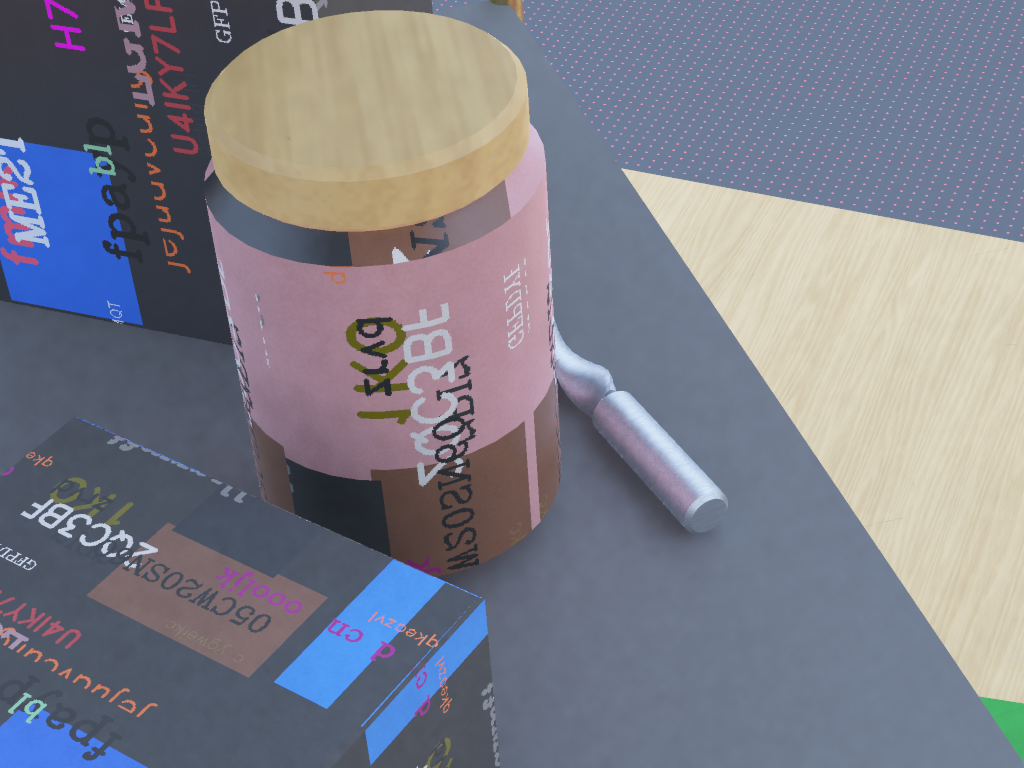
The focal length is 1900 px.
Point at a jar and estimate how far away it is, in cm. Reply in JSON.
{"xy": [390, 282], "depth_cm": 37.6}
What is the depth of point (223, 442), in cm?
47.8
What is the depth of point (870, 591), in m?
0.43
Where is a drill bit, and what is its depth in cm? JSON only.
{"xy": [641, 442], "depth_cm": 45.2}
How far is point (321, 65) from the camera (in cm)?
39.5
